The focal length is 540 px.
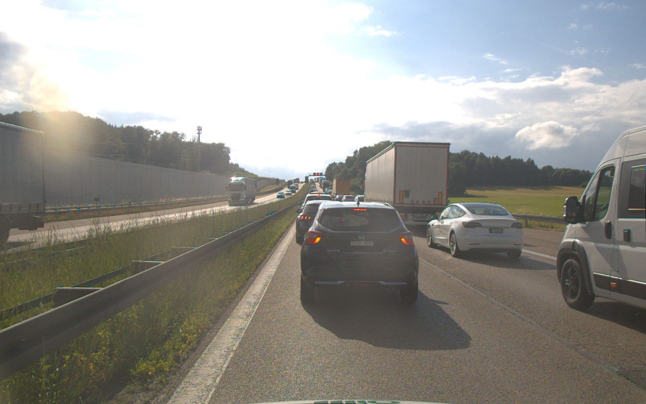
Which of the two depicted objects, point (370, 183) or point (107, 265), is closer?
point (107, 265)

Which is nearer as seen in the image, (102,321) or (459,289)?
(102,321)

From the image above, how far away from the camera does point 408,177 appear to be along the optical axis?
2515 centimetres

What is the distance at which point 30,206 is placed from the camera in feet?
65.9

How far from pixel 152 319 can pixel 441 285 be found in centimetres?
578

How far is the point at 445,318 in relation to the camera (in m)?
7.06

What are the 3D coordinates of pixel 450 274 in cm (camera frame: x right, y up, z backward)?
(256, -152, -1139)

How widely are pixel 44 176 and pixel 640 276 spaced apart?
21.0 meters

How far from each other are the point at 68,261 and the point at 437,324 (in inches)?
191

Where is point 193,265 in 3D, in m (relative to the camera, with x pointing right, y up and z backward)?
(-2.02, -0.95, -8.12)

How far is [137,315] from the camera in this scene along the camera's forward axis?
575 centimetres

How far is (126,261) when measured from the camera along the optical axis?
725 cm

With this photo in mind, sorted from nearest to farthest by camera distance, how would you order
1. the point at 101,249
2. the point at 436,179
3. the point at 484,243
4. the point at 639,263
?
1. the point at 639,263
2. the point at 101,249
3. the point at 484,243
4. the point at 436,179

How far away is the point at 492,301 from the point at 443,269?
3815 millimetres

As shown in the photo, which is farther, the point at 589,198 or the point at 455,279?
the point at 455,279

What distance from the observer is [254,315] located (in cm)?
714

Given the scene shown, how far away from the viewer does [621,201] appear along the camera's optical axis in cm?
674

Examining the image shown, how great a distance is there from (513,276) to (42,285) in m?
8.72

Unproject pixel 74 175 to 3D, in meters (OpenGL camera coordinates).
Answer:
(-26.26, 2.30, -56.28)

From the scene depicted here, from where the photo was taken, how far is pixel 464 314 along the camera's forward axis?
7359 mm

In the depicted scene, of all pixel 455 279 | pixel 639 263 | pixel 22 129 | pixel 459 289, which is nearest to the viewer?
pixel 639 263

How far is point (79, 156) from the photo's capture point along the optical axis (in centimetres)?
5751

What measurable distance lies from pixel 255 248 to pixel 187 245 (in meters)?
5.12
